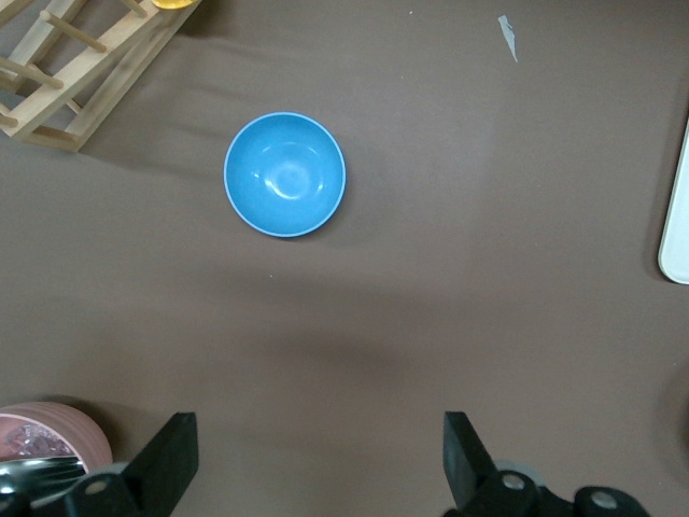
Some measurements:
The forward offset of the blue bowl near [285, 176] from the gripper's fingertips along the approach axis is 13.5 in.
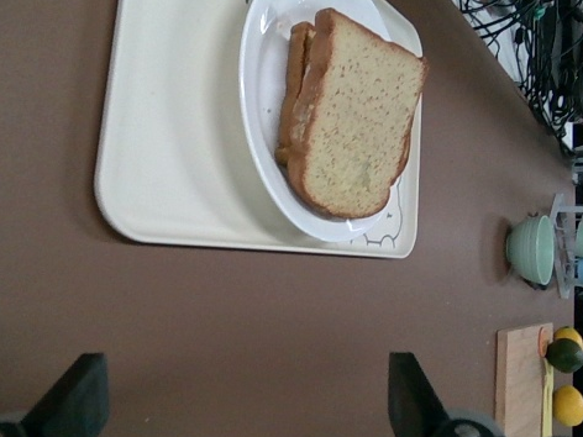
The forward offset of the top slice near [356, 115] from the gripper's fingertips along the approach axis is 8.1 in.
